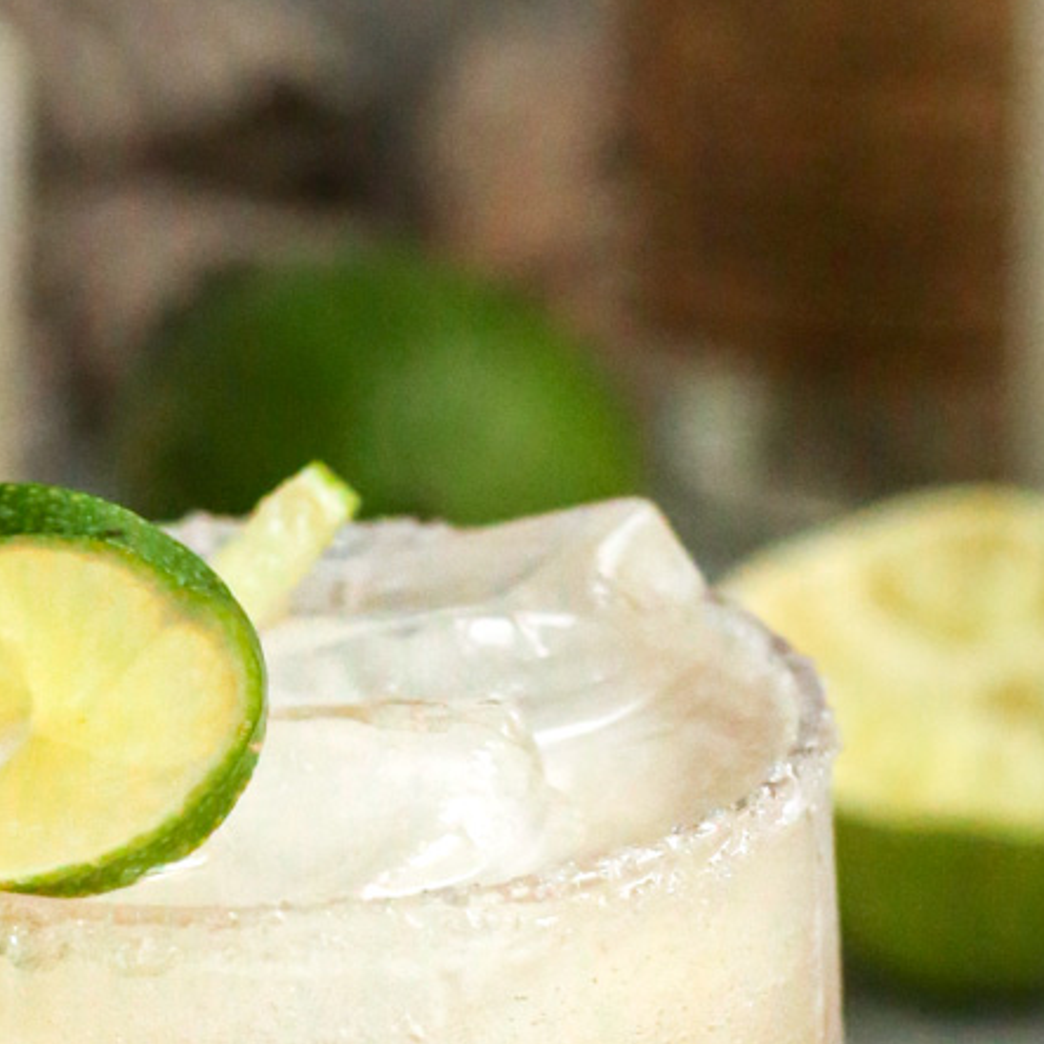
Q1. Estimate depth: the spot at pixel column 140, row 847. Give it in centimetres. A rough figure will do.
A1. 53 cm

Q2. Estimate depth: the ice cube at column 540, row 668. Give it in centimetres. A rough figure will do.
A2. 57 cm

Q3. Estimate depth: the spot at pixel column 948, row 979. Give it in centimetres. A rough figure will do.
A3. 73 cm

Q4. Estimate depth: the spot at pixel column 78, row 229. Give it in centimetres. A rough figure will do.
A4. 91 cm

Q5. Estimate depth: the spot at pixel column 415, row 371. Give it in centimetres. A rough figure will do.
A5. 77 cm

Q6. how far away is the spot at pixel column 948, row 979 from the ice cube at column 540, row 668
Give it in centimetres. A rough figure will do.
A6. 17 cm

